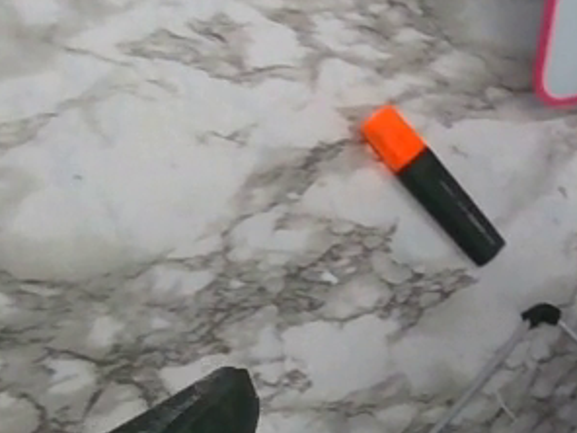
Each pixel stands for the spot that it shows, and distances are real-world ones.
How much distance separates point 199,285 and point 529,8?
0.331 m

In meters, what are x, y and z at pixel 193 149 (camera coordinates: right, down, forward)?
(-0.044, -0.033, 0.445)

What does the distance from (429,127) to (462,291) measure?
0.105m

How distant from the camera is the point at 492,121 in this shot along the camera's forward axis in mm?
532

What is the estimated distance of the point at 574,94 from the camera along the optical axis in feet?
1.744

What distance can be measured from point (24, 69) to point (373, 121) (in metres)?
0.170

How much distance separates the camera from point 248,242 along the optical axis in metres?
0.433

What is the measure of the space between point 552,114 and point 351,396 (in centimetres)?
25.7

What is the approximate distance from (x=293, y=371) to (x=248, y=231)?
2.90 inches

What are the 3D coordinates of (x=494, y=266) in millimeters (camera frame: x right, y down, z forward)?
(119, 29, 484)

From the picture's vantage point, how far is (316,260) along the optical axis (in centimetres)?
44.3

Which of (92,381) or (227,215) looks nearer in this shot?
(92,381)

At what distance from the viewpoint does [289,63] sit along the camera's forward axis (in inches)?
19.32

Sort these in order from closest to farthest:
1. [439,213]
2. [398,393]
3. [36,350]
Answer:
[36,350] → [398,393] → [439,213]

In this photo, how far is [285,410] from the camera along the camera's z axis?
0.403 m

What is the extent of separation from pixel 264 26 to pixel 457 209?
14.7 cm

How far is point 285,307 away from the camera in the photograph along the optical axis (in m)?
0.425

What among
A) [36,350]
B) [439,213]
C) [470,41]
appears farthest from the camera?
[470,41]

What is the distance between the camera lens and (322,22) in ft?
1.684

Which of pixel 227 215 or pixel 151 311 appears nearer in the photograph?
pixel 151 311

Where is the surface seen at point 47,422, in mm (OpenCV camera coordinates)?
(-94, 83, 367)

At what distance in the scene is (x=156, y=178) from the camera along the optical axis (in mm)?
431

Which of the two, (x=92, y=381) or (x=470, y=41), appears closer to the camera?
(x=92, y=381)
